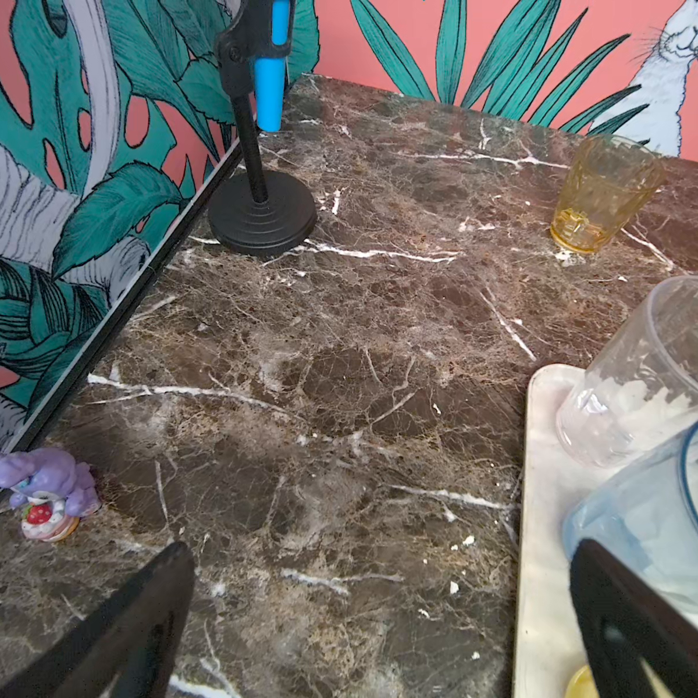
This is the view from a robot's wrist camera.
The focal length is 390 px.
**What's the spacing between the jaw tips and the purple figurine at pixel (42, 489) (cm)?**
25.0

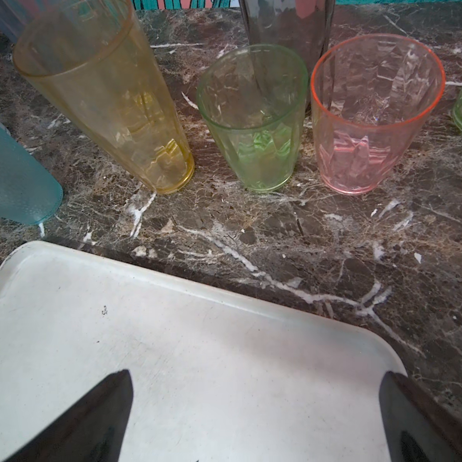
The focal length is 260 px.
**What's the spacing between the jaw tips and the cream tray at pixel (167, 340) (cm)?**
14.9

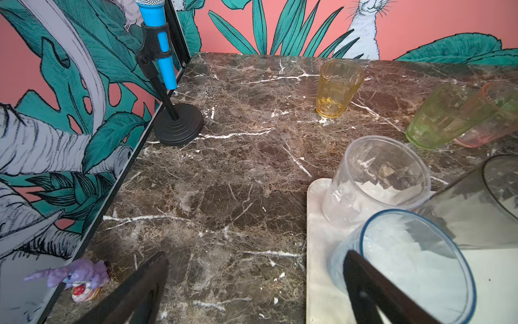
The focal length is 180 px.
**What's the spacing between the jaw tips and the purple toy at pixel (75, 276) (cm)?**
28.9

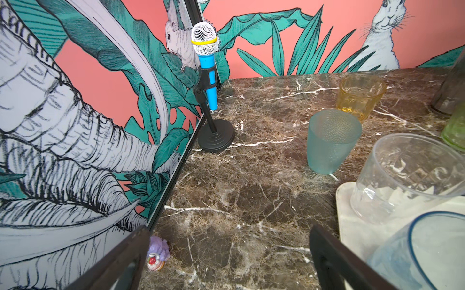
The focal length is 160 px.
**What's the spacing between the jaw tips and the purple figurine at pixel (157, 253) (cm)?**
27.6

